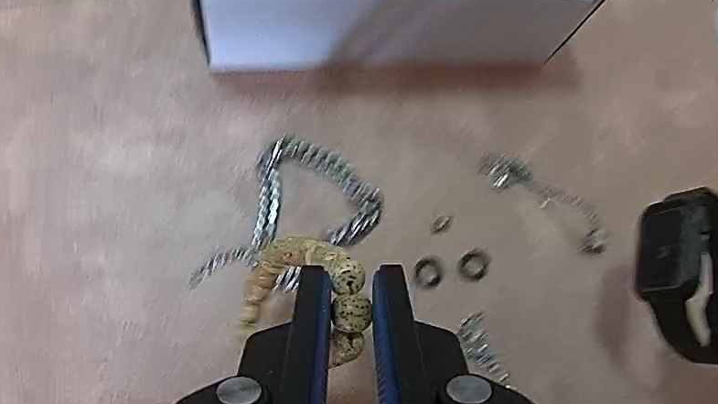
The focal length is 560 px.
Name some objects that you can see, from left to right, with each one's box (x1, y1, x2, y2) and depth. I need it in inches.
silver chain necklace: [190, 135, 383, 289]; 10.1 in
silver ring: [413, 257, 444, 289]; 9.8 in
silver chain necklace: [456, 311, 511, 388]; 9.4 in
silver ring: [457, 249, 490, 281]; 9.9 in
silver chain necklace: [479, 155, 607, 254]; 10.7 in

